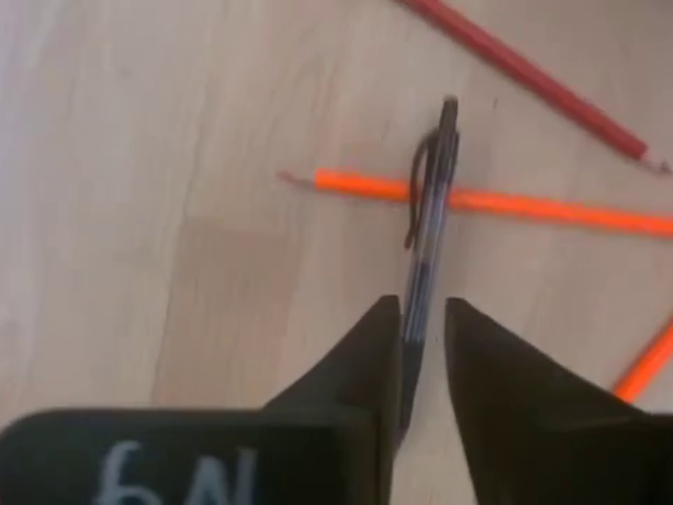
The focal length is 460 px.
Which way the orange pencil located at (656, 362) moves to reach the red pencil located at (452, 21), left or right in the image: left.
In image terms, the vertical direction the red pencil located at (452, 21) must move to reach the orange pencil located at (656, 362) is down.
